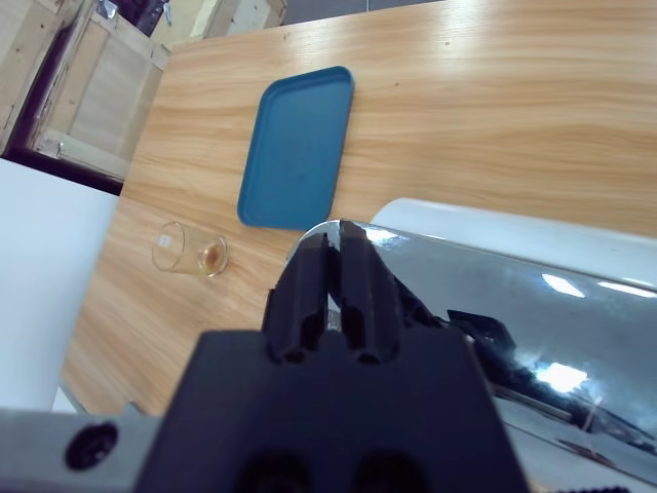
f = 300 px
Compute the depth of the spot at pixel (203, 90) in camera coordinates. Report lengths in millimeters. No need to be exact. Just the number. 555
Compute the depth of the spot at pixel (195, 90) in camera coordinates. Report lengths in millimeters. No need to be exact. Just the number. 568
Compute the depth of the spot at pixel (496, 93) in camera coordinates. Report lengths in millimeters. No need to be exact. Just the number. 312
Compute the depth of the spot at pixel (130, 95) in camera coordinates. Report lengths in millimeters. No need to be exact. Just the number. 835
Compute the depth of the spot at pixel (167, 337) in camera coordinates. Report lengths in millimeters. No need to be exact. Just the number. 499
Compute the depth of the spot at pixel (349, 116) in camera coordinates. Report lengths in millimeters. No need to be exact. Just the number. 395
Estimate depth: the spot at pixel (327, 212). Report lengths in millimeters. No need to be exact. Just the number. 386
